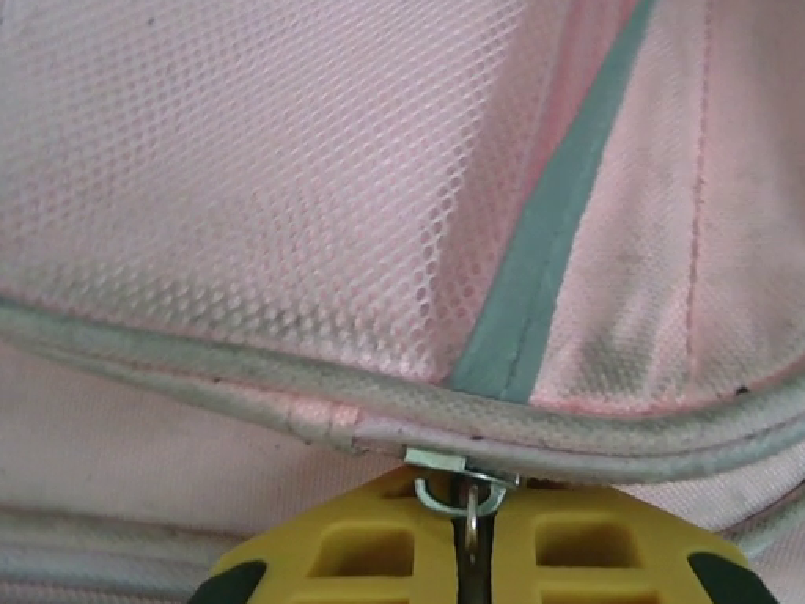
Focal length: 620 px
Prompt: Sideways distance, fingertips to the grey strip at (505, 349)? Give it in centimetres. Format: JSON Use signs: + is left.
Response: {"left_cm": -0.4}

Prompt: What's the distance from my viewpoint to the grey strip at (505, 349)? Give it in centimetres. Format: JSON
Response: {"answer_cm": 7.0}

